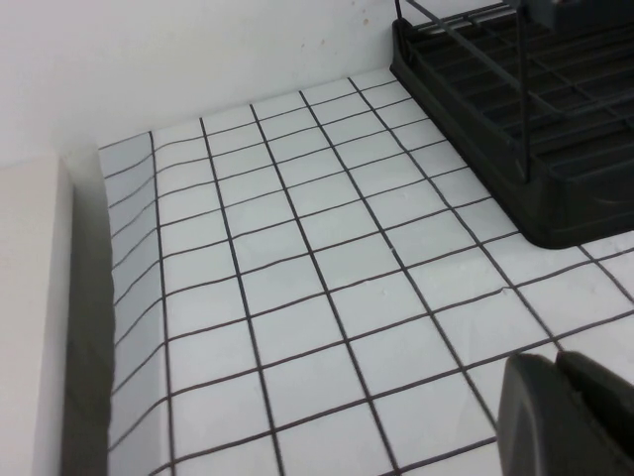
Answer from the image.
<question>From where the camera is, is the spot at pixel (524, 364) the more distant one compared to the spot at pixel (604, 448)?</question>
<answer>yes</answer>
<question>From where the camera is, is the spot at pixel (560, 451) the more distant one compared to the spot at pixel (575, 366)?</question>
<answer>no</answer>
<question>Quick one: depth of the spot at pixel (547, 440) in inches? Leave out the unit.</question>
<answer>3.3</answer>
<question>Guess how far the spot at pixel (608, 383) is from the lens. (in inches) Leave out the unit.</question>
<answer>3.9</answer>
